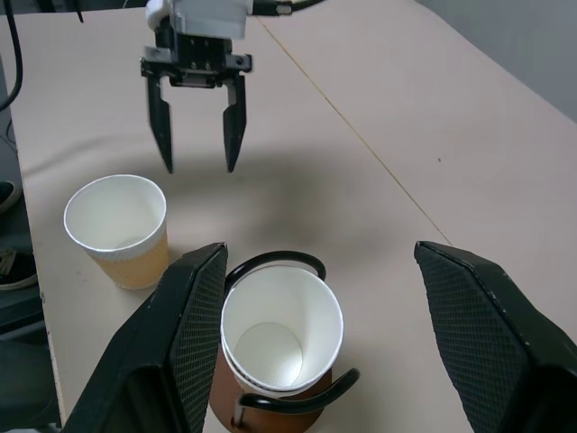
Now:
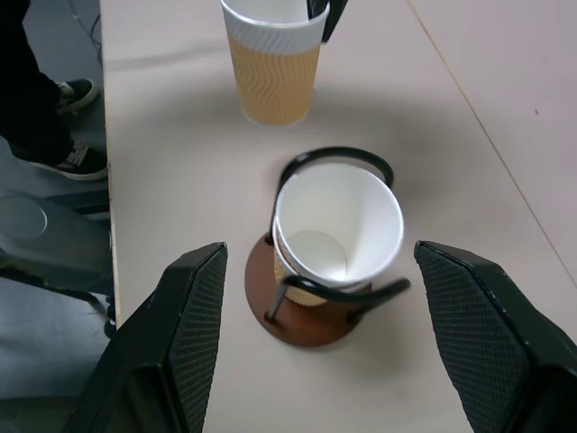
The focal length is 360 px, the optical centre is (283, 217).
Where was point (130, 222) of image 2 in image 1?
[73, 353]
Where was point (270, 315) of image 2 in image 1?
[236, 420]
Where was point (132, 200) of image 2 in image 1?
[72, 329]
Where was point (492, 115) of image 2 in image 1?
[402, 170]
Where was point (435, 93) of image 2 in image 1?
[350, 160]
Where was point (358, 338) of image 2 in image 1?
[328, 420]
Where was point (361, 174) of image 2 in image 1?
[295, 272]
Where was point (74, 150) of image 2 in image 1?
[1, 258]
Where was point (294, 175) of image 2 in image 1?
[232, 289]
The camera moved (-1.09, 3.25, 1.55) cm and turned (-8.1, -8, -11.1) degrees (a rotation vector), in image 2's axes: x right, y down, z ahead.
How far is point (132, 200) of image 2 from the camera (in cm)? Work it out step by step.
In image 1: (72, 329)
Lens distortion: small
Corrected for the turn = (72, 329) rotated by (8.1, 8, 11.1) degrees = (128, 236)
Disparity in y = 236 - 200 = 36 px
Pixels from centre = 236 - 217 = 19 px
Depth = (focal length * move down - pixels from centre * move ahead) / disparity = (360 * 3.25 - 19 * 1.55) / 36 = (1170 - 29.45) / 36 = 1140.55 / 36 = 31.7 cm
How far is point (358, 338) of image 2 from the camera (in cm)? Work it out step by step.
In image 1: (328, 420)
Lens distortion: small
Corrected for the turn = (328, 420) rotated by (8.1, 8, 11.1) degrees = (341, 370)
Disparity in y = 370 - 338 = 32 px
Pixels from centre = 370 - 217 = 153 px
Depth = (focal length * move down - pixels from centre * move ahead) / disparity = (360 * 3.25 - 153 * 1.55) / 32 = (1170 - 237.15) / 32 = 932.85 / 32 = 29.2 cm
